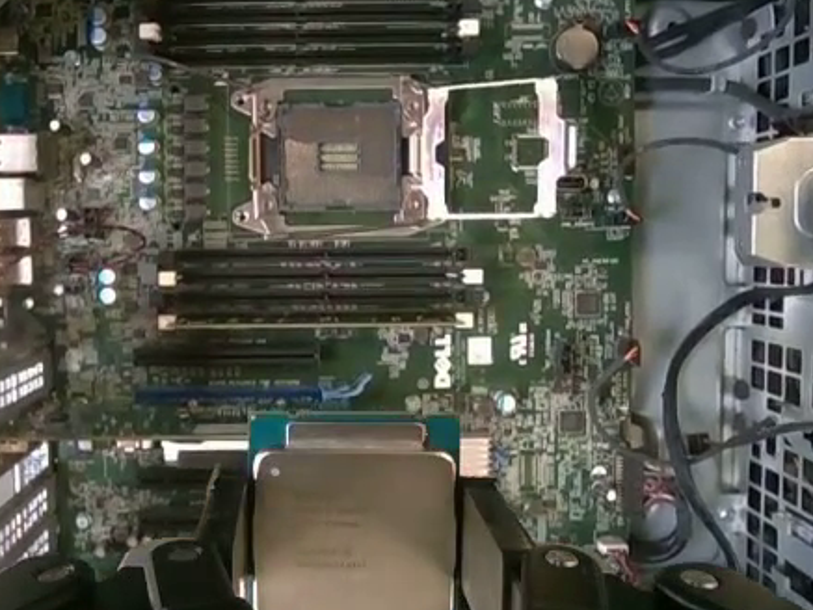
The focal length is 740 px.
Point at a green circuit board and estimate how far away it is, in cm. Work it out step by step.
Pixel: (149, 103)
Edge pixels: (41, 266), (628, 250)
Apparent size = sqrt((628 - 41)**2 + (266 - 250)**2) = 587 px
Physical size ~ 28.7 cm
Depth = focal length * physical size / apparent size = 740 * 28.7 / 587 = 36.2 cm
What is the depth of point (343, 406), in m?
0.361
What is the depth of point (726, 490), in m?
0.380
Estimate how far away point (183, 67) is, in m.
0.354
